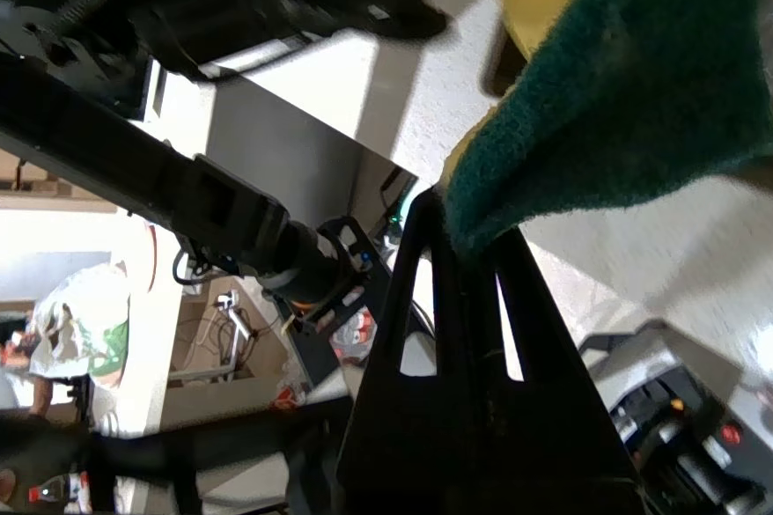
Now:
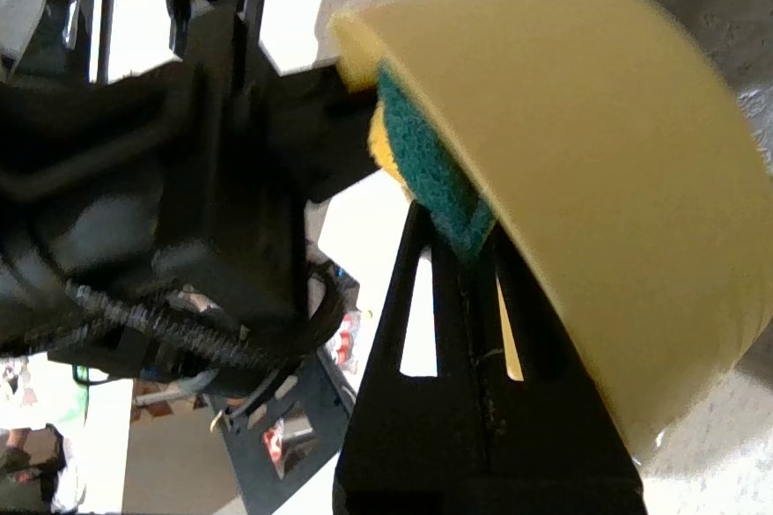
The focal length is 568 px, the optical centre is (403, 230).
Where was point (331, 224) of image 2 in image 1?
[411, 142]
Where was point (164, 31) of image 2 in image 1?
out of view
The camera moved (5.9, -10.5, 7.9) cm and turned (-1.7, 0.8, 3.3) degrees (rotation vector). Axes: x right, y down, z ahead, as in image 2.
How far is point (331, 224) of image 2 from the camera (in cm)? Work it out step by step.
Match in image 1: (411, 142)
Lens distortion: small
Corrected for the turn = (411, 142) rotated by (1.7, -0.8, -3.3) degrees = (398, 125)
Disparity in y = 125 − 224 = -99 px
Pixels from centre = 125 − 230 = -105 px
Depth = (focal length × move down − pixels from centre × move ahead) ÷ disparity = (568 × (-10.5) − (-105) × 7.9) ÷ (-99) = (-5964 − (-829.5)) ÷ (-99) = -5134.5 ÷ (-99) = 51.9 cm
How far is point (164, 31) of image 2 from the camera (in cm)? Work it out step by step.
Match in image 1: out of view, so can't triangulate
Estimated depth ≈ 87.7 cm
